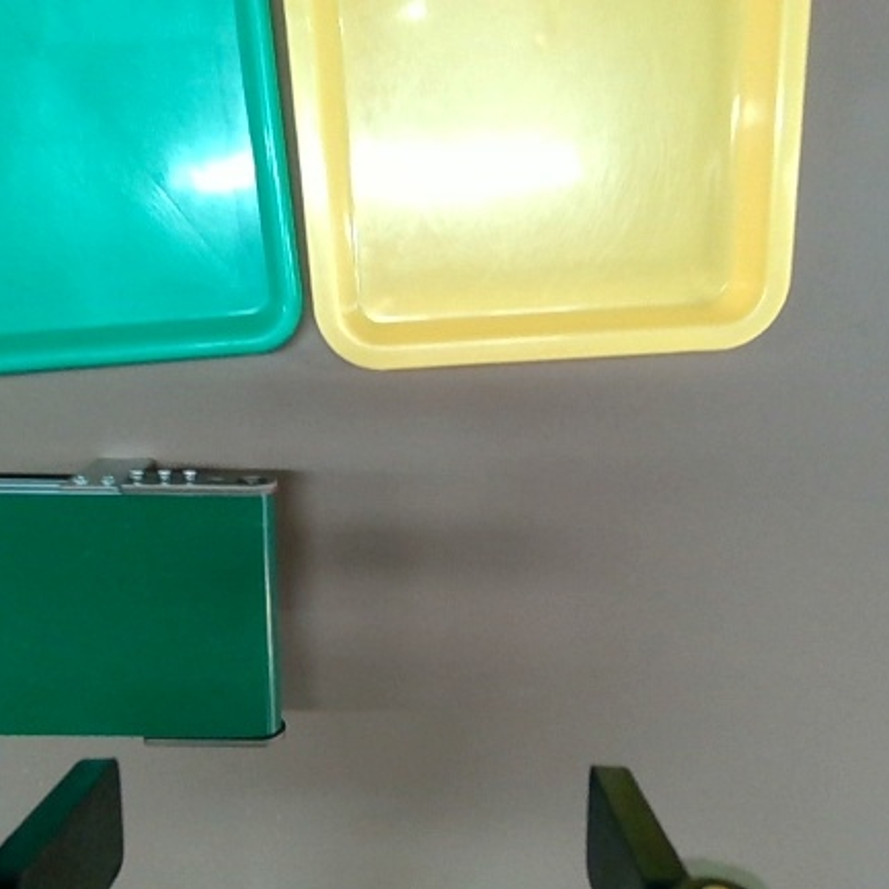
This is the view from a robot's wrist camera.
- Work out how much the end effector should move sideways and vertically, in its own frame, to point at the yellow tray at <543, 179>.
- 0.087 m to the right / 0.204 m up.
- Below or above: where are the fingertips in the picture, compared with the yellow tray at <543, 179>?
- Below.
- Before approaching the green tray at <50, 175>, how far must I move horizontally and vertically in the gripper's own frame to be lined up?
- 0.191 m to the left / 0.206 m up.
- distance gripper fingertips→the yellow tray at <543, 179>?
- 0.379 m.
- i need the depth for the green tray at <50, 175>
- 0.444 m.
